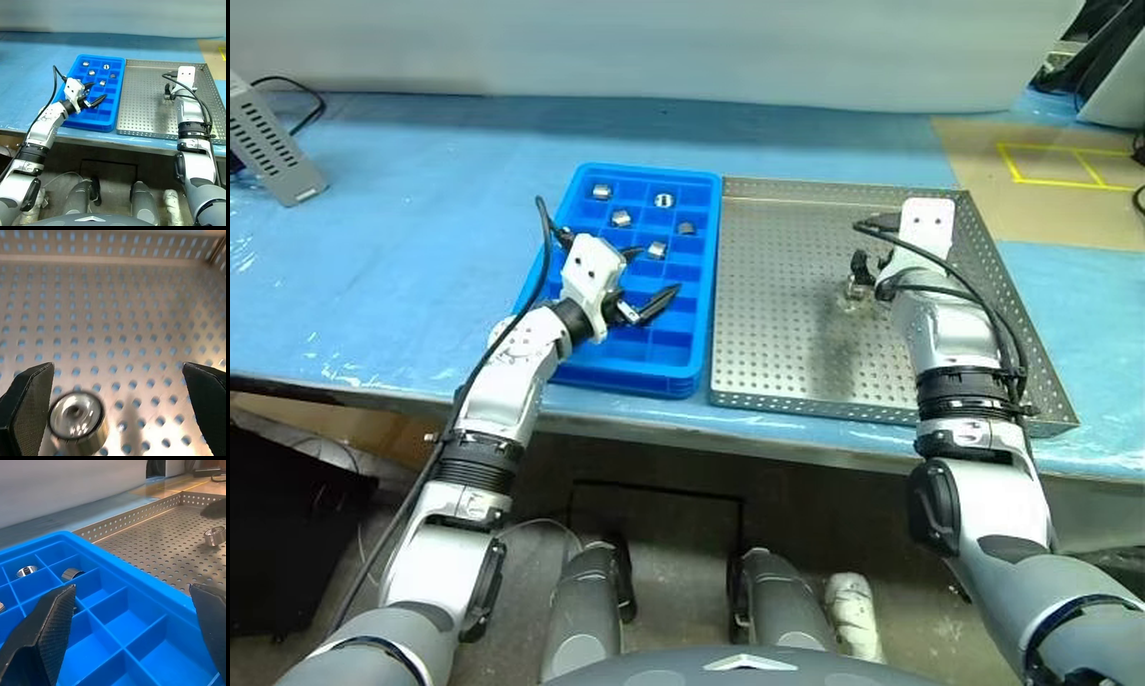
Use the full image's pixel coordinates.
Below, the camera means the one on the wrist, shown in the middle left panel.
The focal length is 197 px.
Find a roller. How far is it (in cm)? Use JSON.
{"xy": [78, 424], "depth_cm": 10.5}
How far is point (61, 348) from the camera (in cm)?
17.0
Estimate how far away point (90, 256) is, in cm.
23.7
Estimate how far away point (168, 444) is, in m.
0.136
